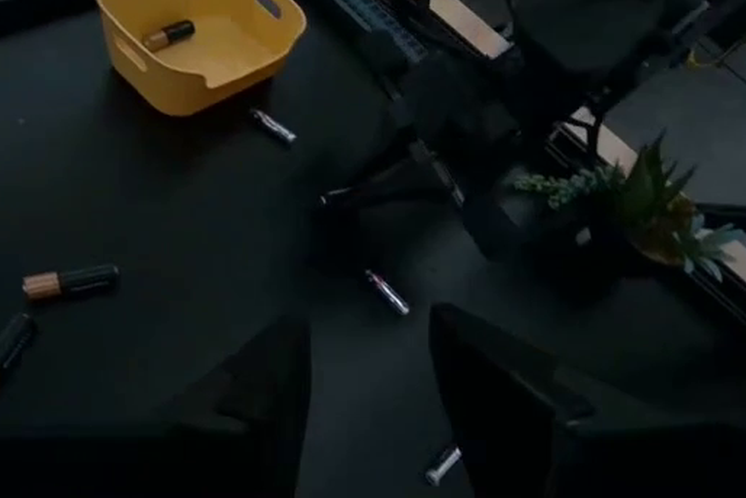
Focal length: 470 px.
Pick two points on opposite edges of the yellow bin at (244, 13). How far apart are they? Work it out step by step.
Real span ≈ 15.2 cm
Edges: (108, 45), (292, 45)
Apparent span = 292 − 108 = 184 px
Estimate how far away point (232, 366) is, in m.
0.074
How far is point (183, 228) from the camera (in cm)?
33.3
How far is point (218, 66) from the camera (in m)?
0.417
